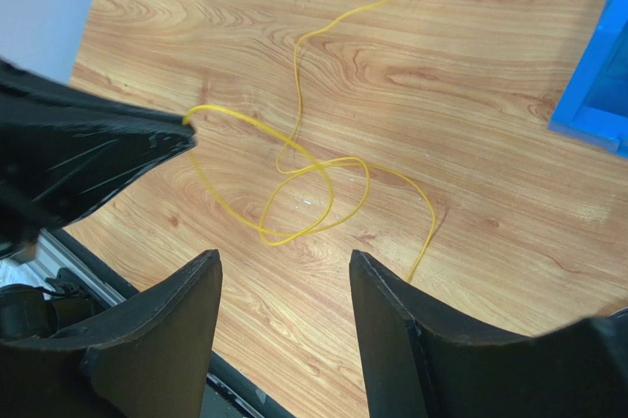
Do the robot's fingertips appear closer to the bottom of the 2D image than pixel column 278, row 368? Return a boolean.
false

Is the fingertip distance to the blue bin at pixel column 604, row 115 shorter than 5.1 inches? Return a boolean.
false

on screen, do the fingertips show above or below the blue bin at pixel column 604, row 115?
below

